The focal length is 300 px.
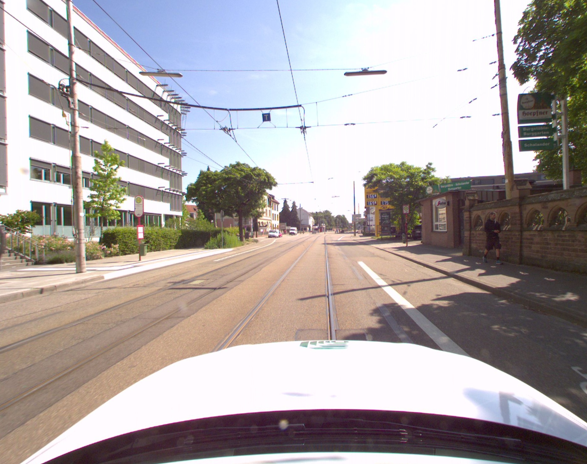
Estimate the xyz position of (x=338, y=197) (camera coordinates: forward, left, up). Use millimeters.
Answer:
(61087, -9423, 7049)

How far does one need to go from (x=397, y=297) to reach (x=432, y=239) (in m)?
16.4

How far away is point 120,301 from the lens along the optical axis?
770cm

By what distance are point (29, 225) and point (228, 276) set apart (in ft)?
24.8

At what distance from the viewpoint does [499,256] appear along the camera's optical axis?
10.7 metres

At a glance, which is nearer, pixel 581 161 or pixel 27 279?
pixel 27 279

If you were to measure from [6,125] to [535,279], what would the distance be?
10301mm

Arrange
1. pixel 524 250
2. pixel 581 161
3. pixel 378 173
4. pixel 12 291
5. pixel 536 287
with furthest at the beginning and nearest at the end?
pixel 378 173
pixel 581 161
pixel 524 250
pixel 536 287
pixel 12 291

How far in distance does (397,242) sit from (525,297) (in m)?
23.4

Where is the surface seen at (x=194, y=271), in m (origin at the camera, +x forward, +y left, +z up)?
(13.17, 4.13, -1.63)

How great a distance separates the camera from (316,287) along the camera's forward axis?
8.06 metres

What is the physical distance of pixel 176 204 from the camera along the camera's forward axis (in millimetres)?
45447

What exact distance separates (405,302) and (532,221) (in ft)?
21.4

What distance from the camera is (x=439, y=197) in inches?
719

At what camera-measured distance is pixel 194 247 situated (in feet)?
105

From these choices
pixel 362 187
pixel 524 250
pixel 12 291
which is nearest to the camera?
pixel 12 291

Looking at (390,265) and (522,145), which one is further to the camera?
(390,265)

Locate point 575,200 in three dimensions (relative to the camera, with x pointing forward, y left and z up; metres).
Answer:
(7.27, -7.43, 0.82)

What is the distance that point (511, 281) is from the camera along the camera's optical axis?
7.24 metres

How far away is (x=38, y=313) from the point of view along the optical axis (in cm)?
372

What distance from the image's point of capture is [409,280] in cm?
865

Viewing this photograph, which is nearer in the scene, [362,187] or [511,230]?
[511,230]

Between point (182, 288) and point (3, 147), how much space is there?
6044 mm
